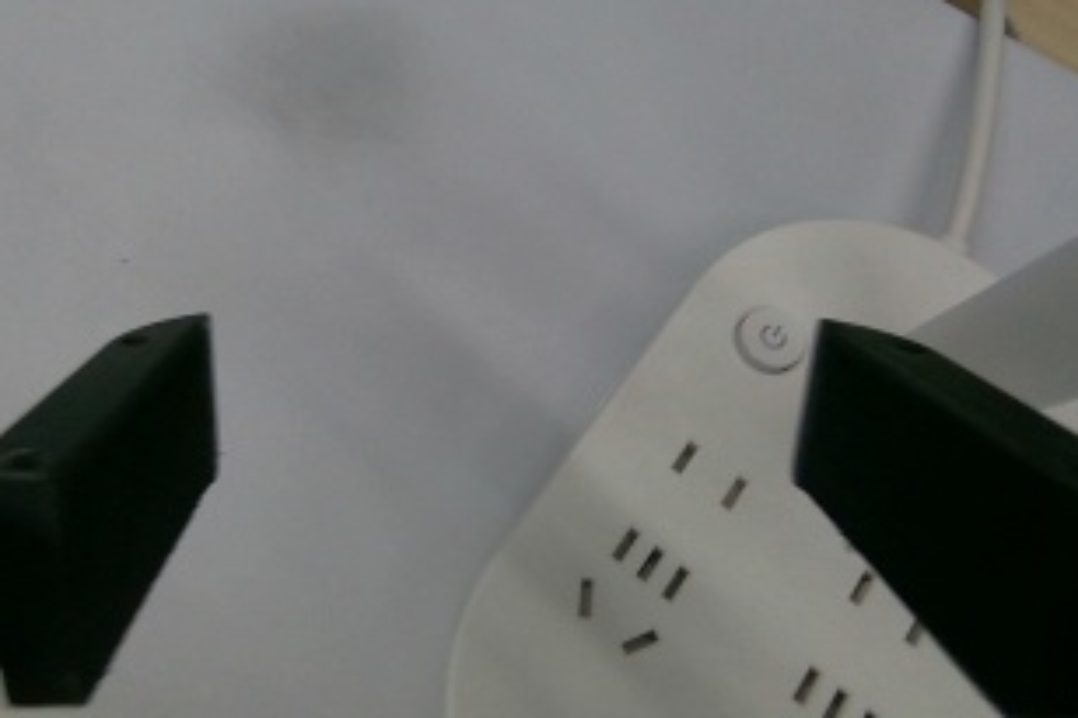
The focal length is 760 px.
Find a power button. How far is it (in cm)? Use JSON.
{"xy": [768, 334], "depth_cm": 18.1}
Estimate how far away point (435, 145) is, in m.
0.237
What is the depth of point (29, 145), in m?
0.241
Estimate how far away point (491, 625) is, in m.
0.159
